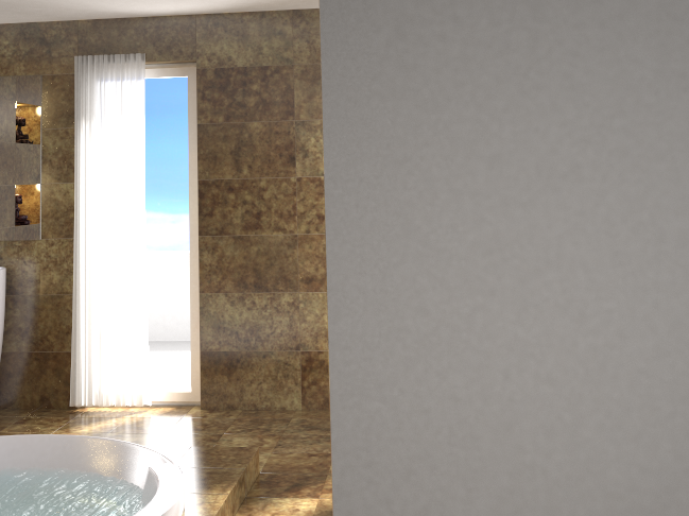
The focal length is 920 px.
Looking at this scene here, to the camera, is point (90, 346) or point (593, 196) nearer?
point (593, 196)

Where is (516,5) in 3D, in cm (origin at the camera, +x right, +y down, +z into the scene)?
(36, -52, 186)

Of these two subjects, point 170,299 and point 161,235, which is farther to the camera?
point 161,235

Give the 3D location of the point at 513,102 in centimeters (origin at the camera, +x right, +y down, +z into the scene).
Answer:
(35, -32, 188)

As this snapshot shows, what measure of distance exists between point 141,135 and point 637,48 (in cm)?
445

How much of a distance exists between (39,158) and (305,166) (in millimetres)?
1752

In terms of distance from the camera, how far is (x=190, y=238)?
19.7 feet

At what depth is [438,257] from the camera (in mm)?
1924

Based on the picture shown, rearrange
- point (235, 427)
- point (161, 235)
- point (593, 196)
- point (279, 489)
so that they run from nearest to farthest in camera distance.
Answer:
point (593, 196) < point (279, 489) < point (235, 427) < point (161, 235)

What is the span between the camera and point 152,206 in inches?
812

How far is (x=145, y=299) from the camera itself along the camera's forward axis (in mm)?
5940

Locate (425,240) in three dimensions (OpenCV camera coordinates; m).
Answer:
(0.17, -0.04, 1.92)

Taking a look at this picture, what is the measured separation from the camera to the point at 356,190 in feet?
6.32

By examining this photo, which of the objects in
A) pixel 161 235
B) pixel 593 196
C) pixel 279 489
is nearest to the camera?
pixel 593 196

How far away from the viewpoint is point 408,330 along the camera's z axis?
194 centimetres

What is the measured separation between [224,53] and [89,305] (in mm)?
1812

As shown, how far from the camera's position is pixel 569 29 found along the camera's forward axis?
1855 millimetres

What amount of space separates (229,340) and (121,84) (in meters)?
1.77

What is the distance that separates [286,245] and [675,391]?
4.07m

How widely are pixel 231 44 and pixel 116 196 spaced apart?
4.03 feet

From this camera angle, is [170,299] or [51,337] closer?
[51,337]

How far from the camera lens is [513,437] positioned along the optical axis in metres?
1.94

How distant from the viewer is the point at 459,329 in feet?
6.34
